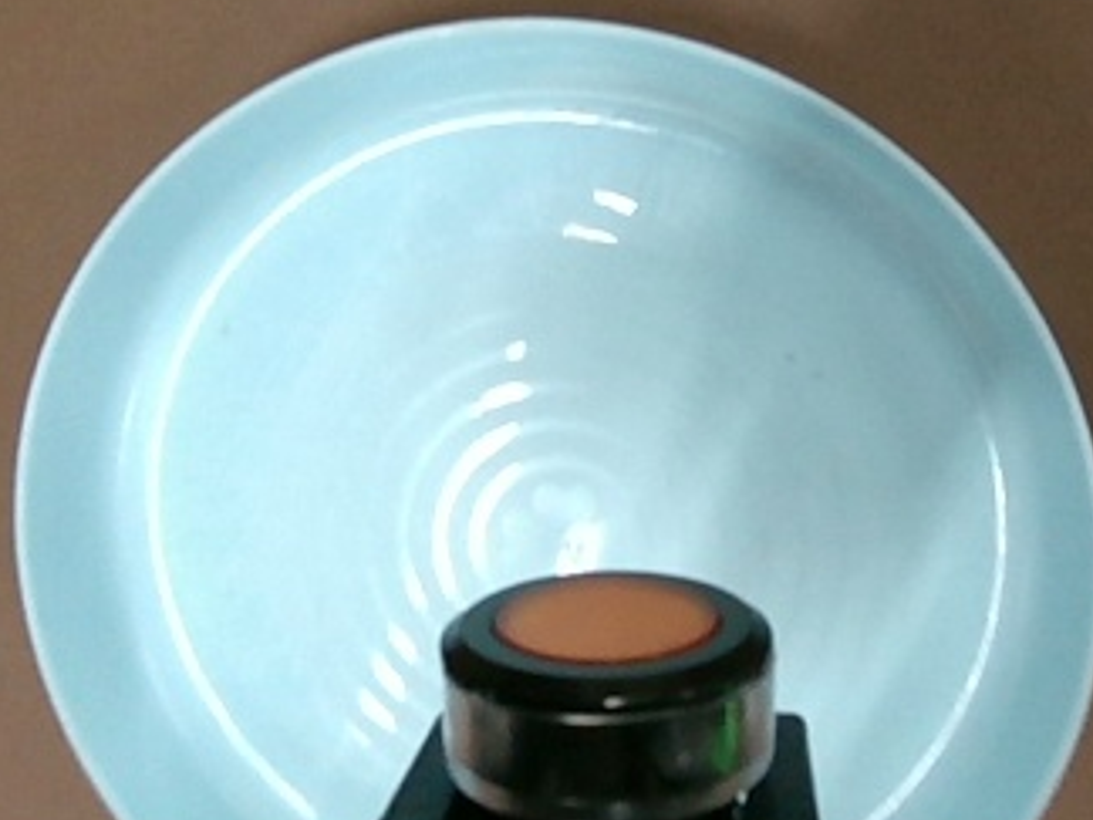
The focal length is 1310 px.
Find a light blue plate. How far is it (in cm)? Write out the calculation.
Pixel: (500, 305)
Endpoints: (21, 465), (1090, 460)
Apparent size = sqrt((1090 - 21)**2 + (465 - 460)**2) = 1069 px
Physical size ~ 18.1 cm
Distance from the camera = focal length * physical size / apparent size = 1310 * 18.1 / 1069 = 22.2 cm
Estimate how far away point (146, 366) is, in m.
0.23
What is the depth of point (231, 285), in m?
0.23
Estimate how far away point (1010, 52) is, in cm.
21.5
